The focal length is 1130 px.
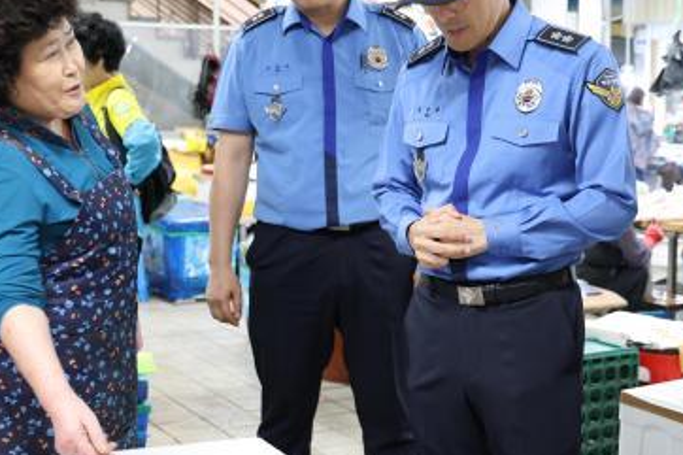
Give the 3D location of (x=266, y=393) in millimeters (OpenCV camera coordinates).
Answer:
(-211, 471, 3213)

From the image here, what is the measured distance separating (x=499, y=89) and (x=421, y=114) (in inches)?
8.5

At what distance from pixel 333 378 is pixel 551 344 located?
3.96m

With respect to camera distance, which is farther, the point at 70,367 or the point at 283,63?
the point at 283,63

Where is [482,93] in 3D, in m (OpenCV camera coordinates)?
(0.31, -0.30, 2.53)

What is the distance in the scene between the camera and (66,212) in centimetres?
212

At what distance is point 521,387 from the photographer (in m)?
2.38

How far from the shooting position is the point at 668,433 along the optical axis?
326cm

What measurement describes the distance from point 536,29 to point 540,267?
54cm

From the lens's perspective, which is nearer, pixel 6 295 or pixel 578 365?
pixel 6 295

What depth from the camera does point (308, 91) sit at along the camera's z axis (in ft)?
10.4

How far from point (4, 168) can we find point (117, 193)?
0.82 feet

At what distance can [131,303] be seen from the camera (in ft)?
7.66

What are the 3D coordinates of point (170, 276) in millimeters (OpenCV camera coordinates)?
(-1325, 382, 8854)

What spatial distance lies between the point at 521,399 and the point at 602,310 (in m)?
3.12

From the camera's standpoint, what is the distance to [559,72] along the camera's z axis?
2442 mm

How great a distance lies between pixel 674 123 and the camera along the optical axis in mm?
13262

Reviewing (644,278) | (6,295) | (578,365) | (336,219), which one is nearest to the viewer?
(6,295)

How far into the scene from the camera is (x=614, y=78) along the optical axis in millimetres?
2461

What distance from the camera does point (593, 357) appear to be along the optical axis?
4.43m

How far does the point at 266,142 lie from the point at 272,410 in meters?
0.76

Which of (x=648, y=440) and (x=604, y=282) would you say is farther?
(x=604, y=282)

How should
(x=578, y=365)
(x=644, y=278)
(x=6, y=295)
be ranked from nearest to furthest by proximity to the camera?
(x=6, y=295) → (x=578, y=365) → (x=644, y=278)
